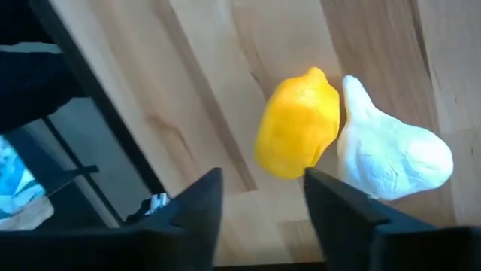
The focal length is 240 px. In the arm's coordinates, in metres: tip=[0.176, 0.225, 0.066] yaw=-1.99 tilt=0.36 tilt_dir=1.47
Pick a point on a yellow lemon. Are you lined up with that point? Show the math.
Yellow lemon: pixel (298, 124)
Where the gripper would land: (282, 147)
Offset right in the image ≈ 0.007 m
Offset up in the image ≈ 0.014 m
Image right, in the arm's axes = (cos(yaw), sin(yaw)) = (cos(-1.99), sin(-1.99)) = (-0.407, -0.913)
Image up, in the arm's axes = (-sin(yaw), cos(yaw)) = (0.913, -0.407)
Move = offset right × image right + offset up × image up = 0.007 × (-0.407, -0.913) + 0.014 × (0.913, -0.407) = (0.010, -0.012) m
New position = tip + move = (0.176, 0.225) + (0.010, -0.012) = (0.186, 0.213) m
Distance to move = √(0.010² + (-0.012)²) = 0.016 m
Lined up (within 0.02 m)? 0.016 < 0.02, so yes
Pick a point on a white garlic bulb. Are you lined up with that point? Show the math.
White garlic bulb: pixel (391, 151)
Where the gripper would land: (282, 147)
Offset right in the image ≈ 0.051 m
Offset up in the image ≈ 0.009 m
Image right, in the arm's axes = (cos(yaw), sin(yaw)) = (cos(-1.99), sin(-1.99)) = (-0.407, -0.913)
Image up, in the arm's axes = (-sin(yaw), cos(yaw)) = (0.913, -0.407)
Move = offset right × image right + offset up × image up = 0.051 × (-0.407, -0.913) + 0.009 × (0.913, -0.407) = (-0.013, -0.050) m
New position = tip + move = (0.176, 0.225) + (-0.013, -0.050) = (0.163, 0.175) m
Distance to move = √((-0.013)² + (-0.050)²) = 0.052 m
Lined up (within 0.02 m)? 0.052 ≥ 0.02, so no
